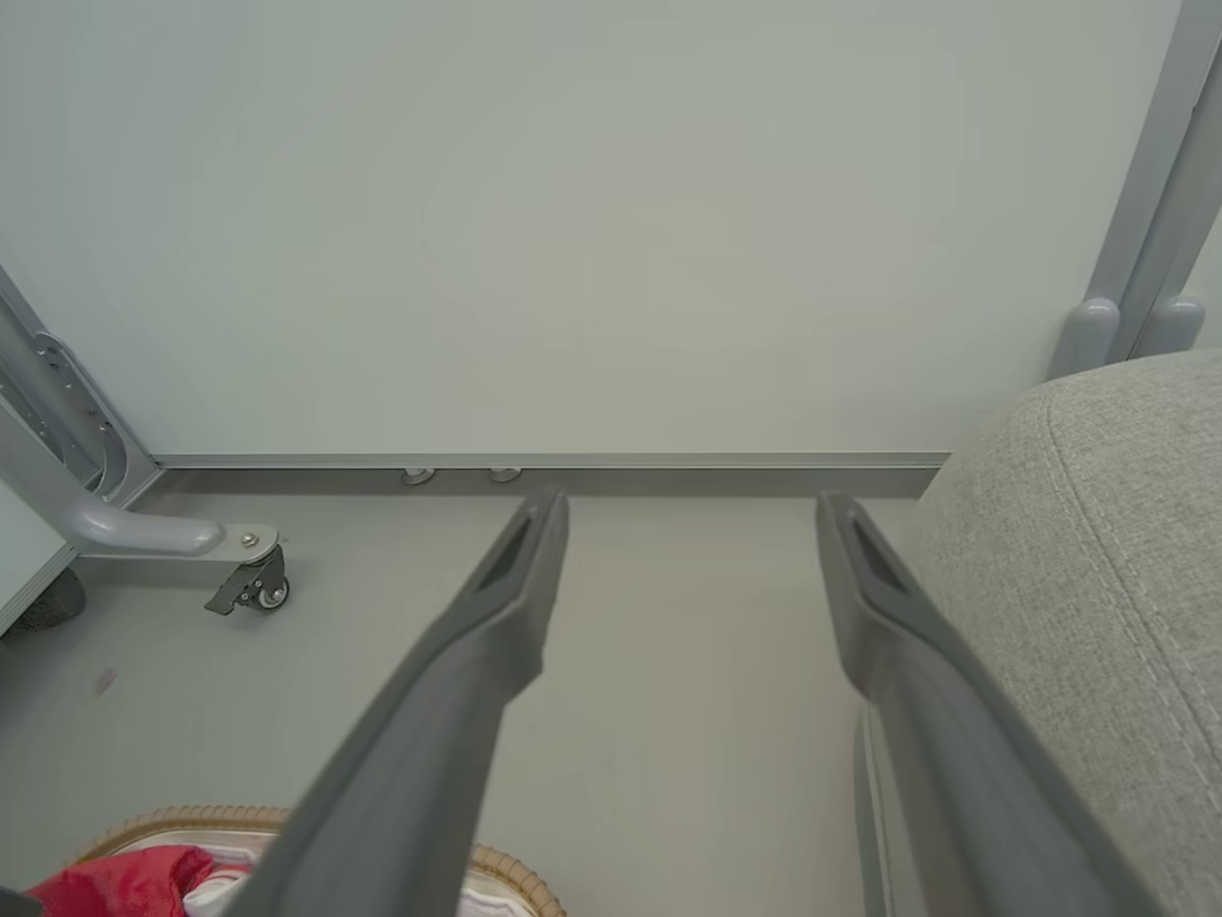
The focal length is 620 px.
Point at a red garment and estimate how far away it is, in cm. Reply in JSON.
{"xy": [135, 883], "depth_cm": 28.9}
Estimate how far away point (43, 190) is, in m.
0.490
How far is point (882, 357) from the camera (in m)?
0.528
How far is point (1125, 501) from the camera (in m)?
0.197
